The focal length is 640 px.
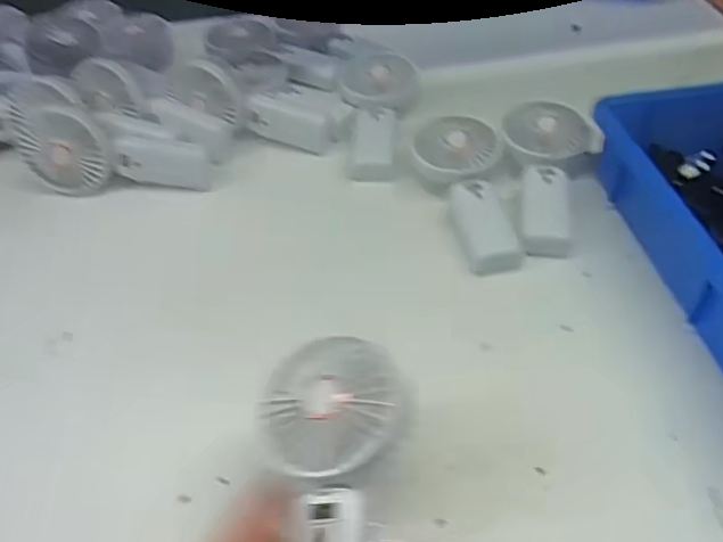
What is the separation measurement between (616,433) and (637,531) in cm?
6.7

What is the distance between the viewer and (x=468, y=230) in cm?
57.5

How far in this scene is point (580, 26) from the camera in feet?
2.93

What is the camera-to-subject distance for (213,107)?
703mm

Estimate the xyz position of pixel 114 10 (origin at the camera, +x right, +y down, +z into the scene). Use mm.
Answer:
(-355, -374, 916)

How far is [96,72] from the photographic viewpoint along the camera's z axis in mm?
703

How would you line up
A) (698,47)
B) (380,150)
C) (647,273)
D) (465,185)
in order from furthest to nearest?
(698,47) → (380,150) → (465,185) → (647,273)

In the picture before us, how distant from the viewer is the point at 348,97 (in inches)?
29.26

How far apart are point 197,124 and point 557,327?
17.40 inches

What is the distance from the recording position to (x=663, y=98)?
0.62m

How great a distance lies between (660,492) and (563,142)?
35.5cm

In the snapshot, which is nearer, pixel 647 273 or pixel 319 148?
pixel 647 273

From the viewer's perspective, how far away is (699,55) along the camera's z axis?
853 millimetres

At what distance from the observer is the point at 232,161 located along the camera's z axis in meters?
0.69

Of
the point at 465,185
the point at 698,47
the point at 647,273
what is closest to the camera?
the point at 647,273

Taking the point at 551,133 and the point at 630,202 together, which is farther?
the point at 551,133

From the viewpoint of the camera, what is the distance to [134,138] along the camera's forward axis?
652 mm

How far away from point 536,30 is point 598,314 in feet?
1.75

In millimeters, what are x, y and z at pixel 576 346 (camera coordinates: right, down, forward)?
(168, 59, 497)

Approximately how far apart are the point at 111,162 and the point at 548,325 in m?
0.46

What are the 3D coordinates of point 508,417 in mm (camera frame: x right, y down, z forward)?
(107, 107, 466)

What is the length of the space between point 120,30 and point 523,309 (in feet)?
2.19

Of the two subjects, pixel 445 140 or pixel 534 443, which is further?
pixel 445 140
